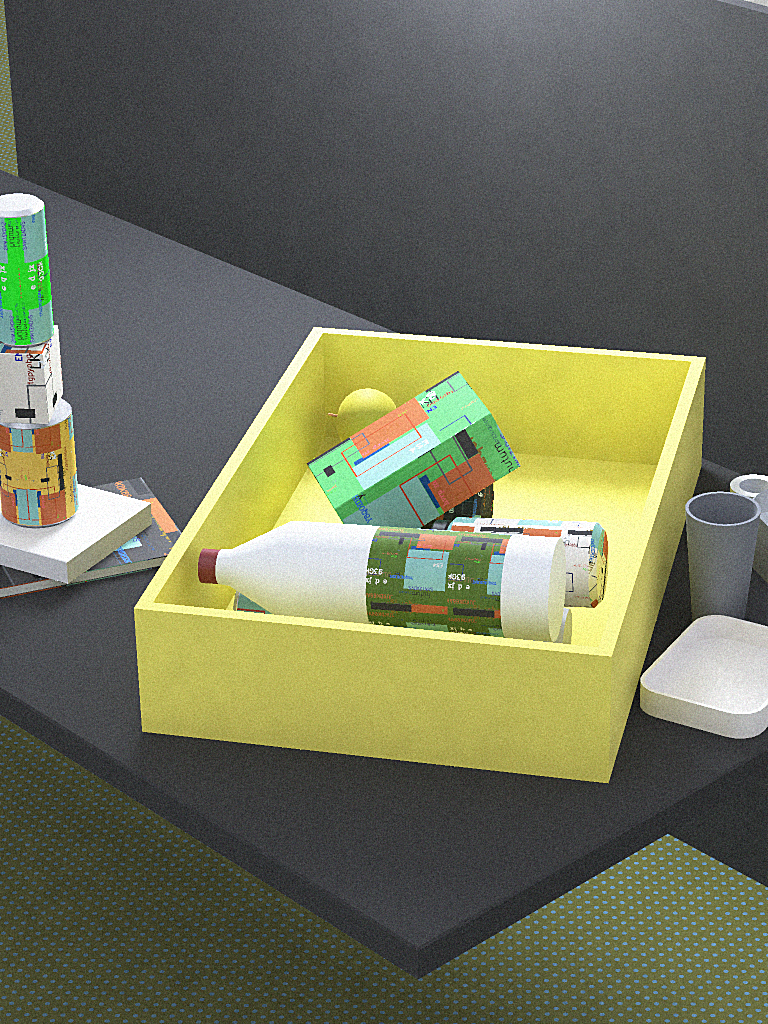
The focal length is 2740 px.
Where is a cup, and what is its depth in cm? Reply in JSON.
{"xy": [721, 552], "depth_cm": 241.7}
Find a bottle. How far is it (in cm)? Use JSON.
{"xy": [401, 578], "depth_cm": 228.7}
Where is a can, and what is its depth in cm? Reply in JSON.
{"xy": [24, 273], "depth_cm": 248.0}
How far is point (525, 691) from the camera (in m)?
2.22
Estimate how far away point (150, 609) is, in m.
2.27
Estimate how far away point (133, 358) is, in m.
3.03
